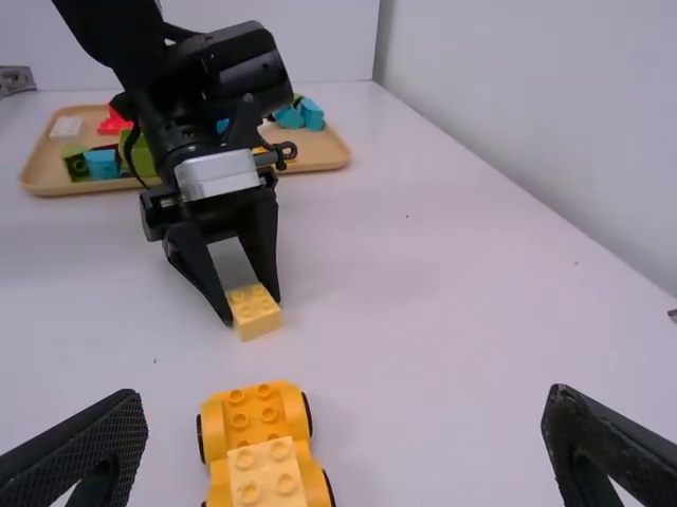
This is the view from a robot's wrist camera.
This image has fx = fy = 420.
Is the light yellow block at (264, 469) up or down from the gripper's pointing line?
down

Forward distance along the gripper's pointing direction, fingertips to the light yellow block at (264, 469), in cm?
about 5.9 centimeters

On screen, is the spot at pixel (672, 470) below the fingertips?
yes

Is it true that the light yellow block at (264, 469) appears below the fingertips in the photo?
yes

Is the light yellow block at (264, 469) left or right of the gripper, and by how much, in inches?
left: 1.4 inches

